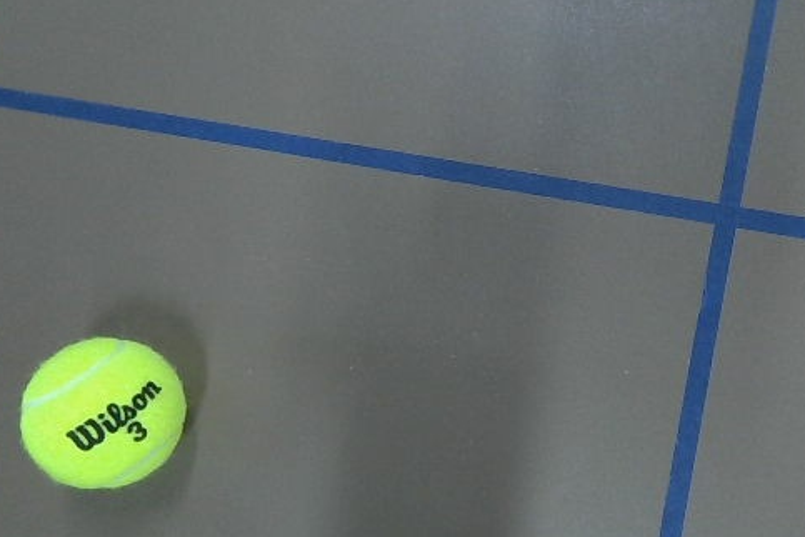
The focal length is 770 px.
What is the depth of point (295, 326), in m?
0.385
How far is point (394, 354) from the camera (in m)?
0.380
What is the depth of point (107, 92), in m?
0.401
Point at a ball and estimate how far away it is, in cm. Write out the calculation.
Location: (104, 407)
Edge pixels: (103, 337), (103, 487)
Size in pixels = 487 - 337 = 150 px
Physical size ≈ 6.6 cm
Depth = focal length · physical size / size in pixels = 770 · 6.6 / 150 = 33.9 cm
